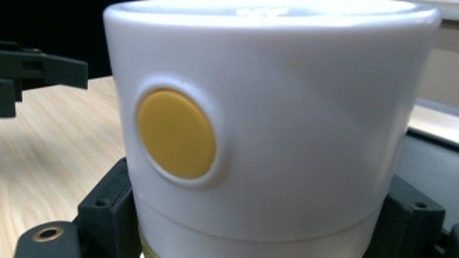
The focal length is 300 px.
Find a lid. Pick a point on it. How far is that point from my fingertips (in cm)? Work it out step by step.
Where the fingertips would meet: at (239, 168), depth: about 11.2 cm
Lid: at (269, 123), depth: about 4.9 cm
Forward = object depth - fingertip depth = 4.9 - 11.2 = -6.3 cm
Right of the fingertips: about 0.0 cm
Down from the fingertips: about -1.1 cm
Straight-line distance = sqrt(forward^2 + right^2 + down^2) = sqrt((-6.3)^2 + 0.0^2 + (-1.1)^2) = 6.4 cm
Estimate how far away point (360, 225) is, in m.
0.067
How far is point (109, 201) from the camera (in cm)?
7.5
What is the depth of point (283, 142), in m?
0.050
